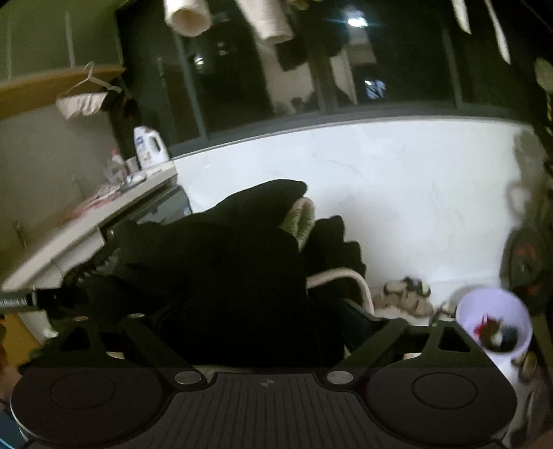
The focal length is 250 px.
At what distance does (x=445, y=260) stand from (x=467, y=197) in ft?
1.290

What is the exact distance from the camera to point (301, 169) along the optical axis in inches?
49.17

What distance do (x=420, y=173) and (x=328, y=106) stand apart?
0.560 meters

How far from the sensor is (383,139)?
1.049 metres

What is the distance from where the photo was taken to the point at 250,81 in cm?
117.2

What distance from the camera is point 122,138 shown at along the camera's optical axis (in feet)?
5.071

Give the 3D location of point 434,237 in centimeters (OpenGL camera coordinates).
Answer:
(92.6, 2.2, -118.2)

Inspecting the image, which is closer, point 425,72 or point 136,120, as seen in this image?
point 425,72

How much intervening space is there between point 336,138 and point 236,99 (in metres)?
0.577

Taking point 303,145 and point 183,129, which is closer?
point 303,145

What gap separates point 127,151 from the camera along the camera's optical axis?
5.171 feet

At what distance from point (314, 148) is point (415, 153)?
50.3 cm

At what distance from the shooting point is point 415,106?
38.00 inches

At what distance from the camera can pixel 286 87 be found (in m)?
1.137

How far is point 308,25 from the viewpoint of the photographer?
3.049 ft

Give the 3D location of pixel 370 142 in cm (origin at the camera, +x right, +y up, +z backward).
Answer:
(50.3, 46.3, -107.9)

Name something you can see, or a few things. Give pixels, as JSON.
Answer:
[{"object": "pale chair", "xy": [359, 280]}]

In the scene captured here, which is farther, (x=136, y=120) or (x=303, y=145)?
(x=136, y=120)
